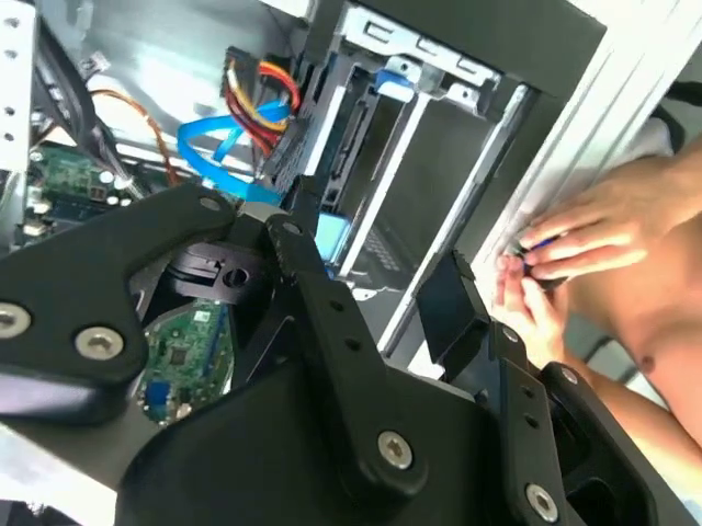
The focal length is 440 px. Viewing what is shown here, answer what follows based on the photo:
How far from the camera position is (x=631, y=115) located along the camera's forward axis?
0.45 metres

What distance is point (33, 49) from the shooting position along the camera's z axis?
0.15 metres

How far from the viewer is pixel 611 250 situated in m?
0.43

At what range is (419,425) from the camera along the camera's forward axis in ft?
0.25

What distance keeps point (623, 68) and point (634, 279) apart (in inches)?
14.06

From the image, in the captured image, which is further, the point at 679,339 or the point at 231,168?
the point at 679,339

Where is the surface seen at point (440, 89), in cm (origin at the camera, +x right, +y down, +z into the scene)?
(4.4, -8.2, 20.8)

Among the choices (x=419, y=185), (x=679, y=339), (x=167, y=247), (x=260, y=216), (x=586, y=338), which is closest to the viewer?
(x=167, y=247)

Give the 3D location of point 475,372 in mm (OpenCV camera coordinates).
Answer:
(31, 28, 108)

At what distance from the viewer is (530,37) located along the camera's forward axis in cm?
18.7

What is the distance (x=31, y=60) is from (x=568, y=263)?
458mm

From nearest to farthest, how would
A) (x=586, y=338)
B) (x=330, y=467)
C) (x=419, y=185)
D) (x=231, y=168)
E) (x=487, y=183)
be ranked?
(x=330, y=467) → (x=487, y=183) → (x=419, y=185) → (x=231, y=168) → (x=586, y=338)

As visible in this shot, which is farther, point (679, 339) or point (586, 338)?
point (586, 338)

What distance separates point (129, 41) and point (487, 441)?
1.061ft

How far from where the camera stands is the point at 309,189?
14.2cm

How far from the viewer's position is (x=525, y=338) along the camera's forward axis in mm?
511

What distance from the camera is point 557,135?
437 mm

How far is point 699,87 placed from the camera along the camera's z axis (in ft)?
2.59

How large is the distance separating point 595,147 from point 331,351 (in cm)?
48.9

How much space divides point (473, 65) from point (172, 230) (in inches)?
6.26

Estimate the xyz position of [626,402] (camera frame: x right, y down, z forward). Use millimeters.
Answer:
(427, 218, 661)

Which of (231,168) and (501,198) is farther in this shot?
(231,168)

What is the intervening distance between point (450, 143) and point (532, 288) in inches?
10.20
